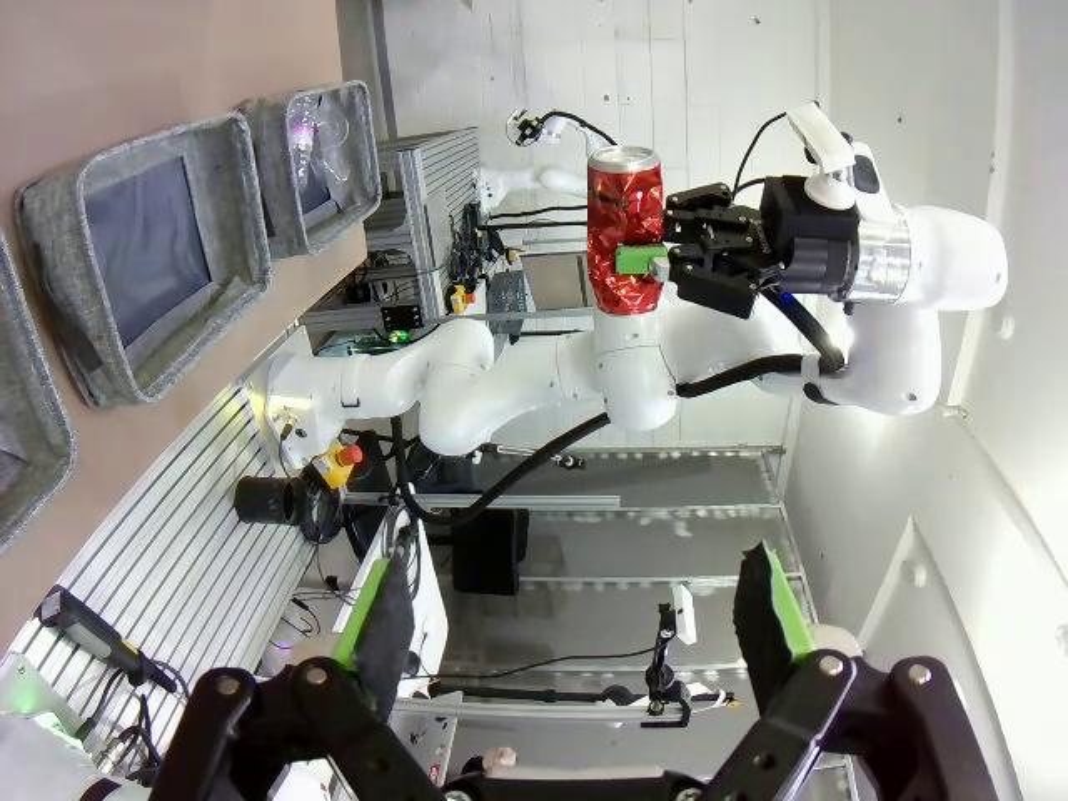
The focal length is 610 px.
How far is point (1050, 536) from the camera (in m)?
1.285
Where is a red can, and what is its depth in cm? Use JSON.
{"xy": [624, 207], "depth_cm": 41.2}
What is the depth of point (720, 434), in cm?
407.0
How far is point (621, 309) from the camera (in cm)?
48.0
